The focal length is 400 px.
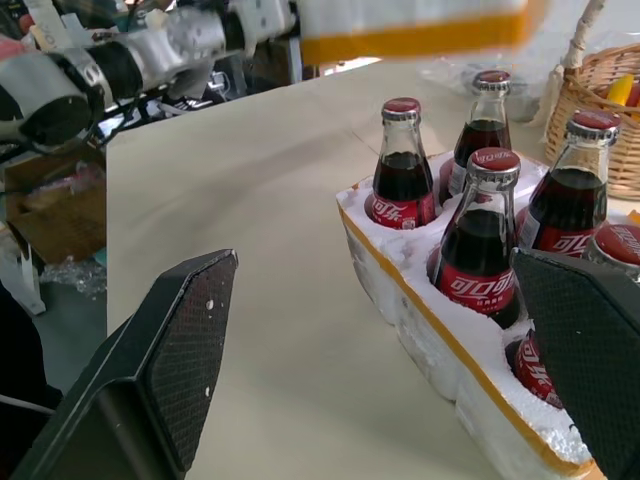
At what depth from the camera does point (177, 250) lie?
0.475m

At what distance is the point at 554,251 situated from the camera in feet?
0.876

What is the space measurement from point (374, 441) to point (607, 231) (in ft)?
0.659

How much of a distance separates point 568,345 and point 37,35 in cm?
167.1

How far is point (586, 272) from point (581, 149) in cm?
19.9

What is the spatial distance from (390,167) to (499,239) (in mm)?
99

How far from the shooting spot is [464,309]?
0.234 m

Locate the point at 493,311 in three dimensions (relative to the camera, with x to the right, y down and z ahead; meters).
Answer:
(0.111, 0.045, 0.248)

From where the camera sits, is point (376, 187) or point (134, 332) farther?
point (376, 187)

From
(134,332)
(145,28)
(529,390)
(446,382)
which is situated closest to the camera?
(134,332)

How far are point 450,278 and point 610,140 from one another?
0.118m

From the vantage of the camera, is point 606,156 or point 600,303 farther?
point 606,156

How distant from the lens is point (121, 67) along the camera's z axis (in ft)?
1.131

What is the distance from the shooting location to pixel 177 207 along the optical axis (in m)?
0.542

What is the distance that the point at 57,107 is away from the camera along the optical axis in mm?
316

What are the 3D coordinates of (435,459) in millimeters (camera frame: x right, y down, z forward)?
(79, 147, 263)

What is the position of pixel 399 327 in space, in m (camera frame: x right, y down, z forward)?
(0.065, 0.069, 0.311)

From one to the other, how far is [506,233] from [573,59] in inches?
15.07

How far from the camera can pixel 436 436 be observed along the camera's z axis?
27.4 centimetres

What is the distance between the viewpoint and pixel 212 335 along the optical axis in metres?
0.083

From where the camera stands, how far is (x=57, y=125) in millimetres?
324

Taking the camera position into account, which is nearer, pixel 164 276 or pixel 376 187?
pixel 164 276

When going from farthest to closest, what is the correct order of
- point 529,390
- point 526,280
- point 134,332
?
point 529,390, point 526,280, point 134,332
